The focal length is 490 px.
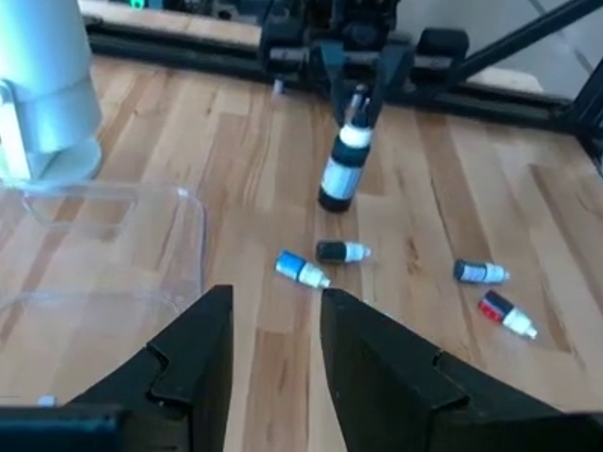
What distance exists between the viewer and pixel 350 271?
45.3cm

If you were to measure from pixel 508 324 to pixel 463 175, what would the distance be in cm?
22.0

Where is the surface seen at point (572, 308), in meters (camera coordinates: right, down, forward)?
(0.245, 0.075, 0.477)

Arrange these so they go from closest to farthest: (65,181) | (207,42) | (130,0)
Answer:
(65,181), (207,42), (130,0)

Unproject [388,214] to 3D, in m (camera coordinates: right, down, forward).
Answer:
(0.088, -0.012, 0.523)

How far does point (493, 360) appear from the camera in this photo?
41.5 centimetres

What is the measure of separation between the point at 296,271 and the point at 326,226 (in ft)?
0.271

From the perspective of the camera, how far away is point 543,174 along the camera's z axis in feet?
2.098

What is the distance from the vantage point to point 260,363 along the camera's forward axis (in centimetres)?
36.6

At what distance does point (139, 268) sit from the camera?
1.327 feet

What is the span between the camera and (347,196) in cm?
49.3

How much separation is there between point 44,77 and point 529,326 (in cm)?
45.0

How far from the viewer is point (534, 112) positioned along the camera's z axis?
0.724m

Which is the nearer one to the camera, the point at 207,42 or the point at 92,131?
the point at 92,131

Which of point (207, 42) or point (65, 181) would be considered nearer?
point (65, 181)

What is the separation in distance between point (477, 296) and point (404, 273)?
66 millimetres

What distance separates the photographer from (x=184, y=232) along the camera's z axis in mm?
444
